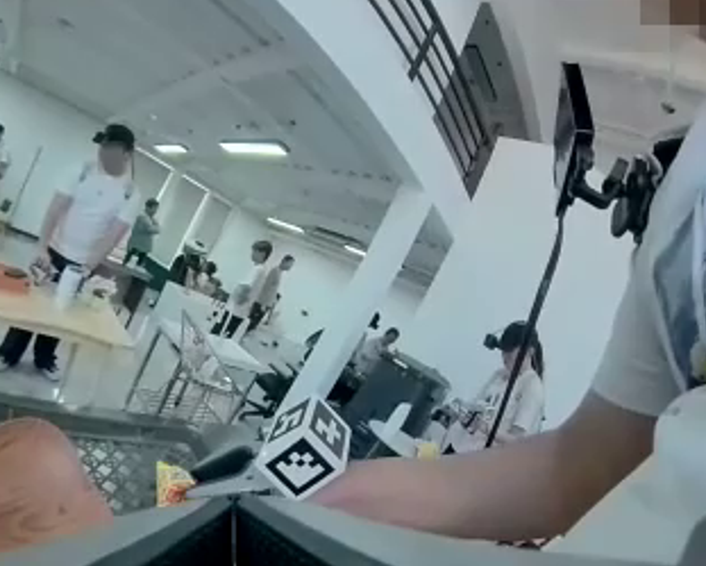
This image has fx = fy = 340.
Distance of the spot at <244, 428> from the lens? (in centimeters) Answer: 254.5 centimeters
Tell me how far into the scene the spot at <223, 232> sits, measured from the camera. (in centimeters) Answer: 472.0 centimeters
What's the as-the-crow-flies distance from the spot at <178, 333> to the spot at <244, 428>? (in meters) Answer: 1.112 meters
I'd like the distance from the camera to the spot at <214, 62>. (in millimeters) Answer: 2709 millimeters
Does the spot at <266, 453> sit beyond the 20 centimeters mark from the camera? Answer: yes
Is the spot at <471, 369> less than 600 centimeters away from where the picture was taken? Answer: yes
